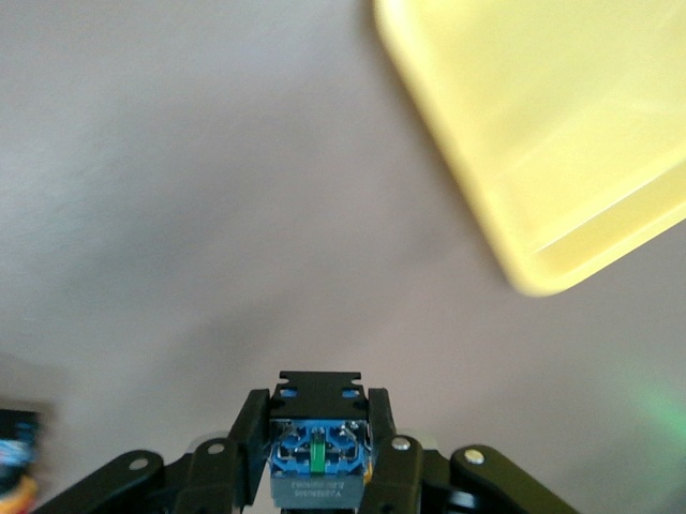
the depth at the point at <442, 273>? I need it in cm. 32.1 cm.
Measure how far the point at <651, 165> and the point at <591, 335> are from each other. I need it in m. 0.155 m.
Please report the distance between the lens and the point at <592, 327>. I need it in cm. 37.2 cm.
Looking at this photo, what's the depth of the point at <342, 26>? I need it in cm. 23.6 cm.
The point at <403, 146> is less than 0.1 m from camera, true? No.
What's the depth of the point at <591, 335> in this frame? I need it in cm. 37.6 cm.
